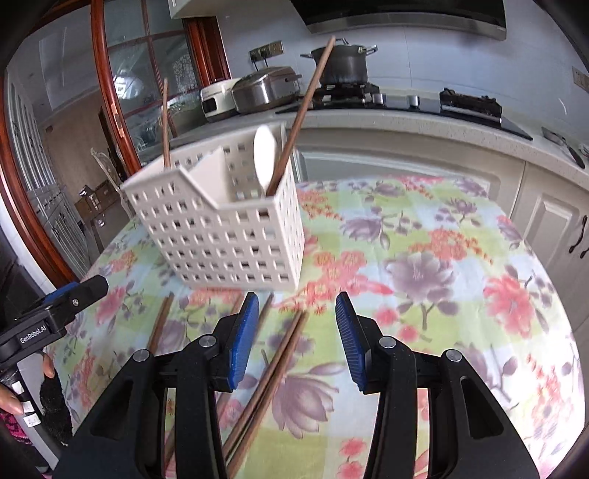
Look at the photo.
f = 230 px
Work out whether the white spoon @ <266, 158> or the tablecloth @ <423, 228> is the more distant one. The tablecloth.
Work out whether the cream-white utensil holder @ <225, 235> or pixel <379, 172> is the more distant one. Pixel <379, 172>.
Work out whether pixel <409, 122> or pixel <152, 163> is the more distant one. Pixel <409, 122>.
